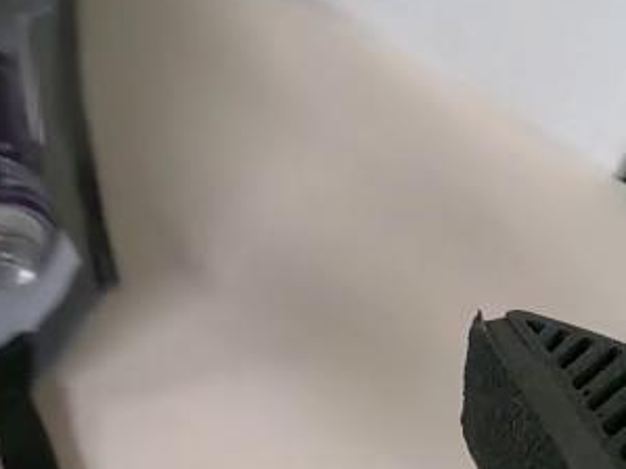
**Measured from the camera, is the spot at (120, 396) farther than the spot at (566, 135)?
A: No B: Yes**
A

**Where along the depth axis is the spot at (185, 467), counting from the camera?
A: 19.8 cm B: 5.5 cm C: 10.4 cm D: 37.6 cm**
D

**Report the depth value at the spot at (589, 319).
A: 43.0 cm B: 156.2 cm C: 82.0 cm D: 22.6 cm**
A

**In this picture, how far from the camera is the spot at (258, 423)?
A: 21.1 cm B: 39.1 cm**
B

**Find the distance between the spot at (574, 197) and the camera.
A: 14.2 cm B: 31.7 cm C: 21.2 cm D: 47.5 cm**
D

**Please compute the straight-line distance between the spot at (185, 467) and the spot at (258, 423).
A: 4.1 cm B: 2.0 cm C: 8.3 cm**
A

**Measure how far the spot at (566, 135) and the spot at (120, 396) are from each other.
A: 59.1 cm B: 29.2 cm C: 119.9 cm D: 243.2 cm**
B

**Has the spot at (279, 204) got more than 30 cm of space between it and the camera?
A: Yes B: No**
A

